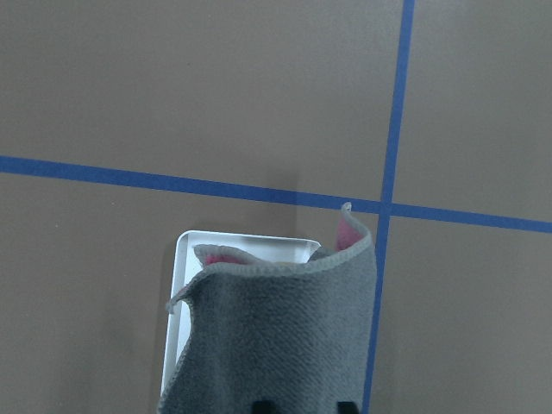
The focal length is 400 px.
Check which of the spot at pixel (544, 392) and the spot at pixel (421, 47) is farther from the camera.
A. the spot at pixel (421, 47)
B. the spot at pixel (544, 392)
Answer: B.
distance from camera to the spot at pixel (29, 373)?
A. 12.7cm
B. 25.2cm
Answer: B.
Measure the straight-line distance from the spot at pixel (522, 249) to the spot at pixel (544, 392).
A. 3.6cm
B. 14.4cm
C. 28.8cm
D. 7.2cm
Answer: B.
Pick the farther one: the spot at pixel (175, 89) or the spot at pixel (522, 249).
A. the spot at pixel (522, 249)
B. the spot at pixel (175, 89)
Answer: A.
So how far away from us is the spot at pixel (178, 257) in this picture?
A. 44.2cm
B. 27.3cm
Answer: B.
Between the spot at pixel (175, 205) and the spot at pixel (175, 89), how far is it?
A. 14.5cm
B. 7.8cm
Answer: B.
